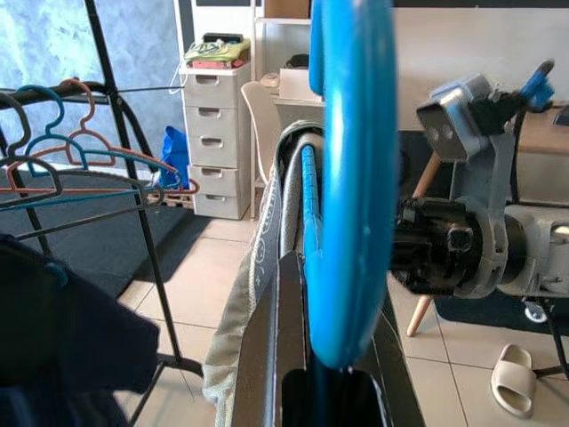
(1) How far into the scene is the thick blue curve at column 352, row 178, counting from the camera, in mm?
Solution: I'd estimate 51 millimeters.
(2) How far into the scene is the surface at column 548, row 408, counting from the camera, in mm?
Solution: I'd estimate 981 millimeters.
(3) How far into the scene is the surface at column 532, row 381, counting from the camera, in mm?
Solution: I'd estimate 1017 millimeters.
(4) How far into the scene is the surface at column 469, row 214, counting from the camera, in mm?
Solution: I'd estimate 240 millimeters.
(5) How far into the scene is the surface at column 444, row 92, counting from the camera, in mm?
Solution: I'd estimate 213 millimeters.
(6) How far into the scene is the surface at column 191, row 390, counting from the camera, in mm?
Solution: I'd estimate 990 millimeters.
